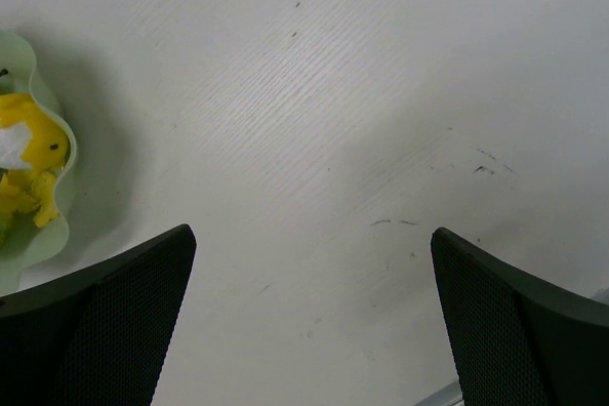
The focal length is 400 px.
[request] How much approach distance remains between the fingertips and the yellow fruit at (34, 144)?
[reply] About 14.5 cm, forward only.
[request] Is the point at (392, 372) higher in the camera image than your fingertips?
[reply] No.
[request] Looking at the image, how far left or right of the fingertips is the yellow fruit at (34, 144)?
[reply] 22.8 cm to the left, roughly.
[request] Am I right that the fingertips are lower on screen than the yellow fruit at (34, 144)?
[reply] Yes.
